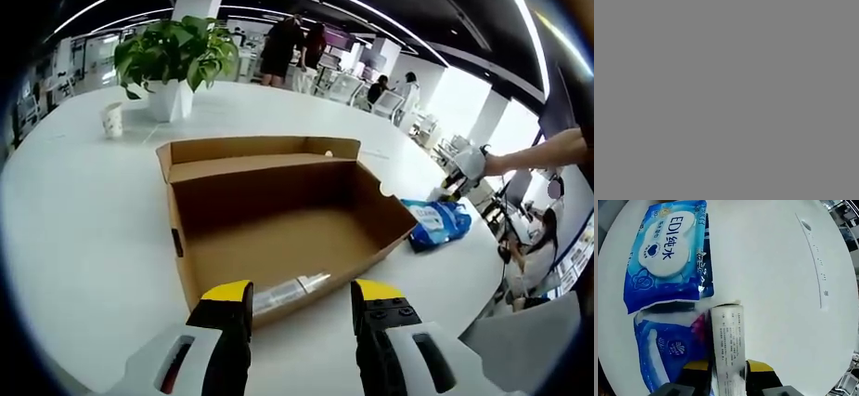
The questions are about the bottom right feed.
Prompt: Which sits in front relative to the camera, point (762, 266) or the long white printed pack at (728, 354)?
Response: the long white printed pack at (728, 354)

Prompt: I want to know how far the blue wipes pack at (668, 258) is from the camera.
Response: 10.6 centimetres

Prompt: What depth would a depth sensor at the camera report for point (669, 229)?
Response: 10.9 centimetres

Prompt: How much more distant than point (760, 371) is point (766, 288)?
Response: 9.3 centimetres

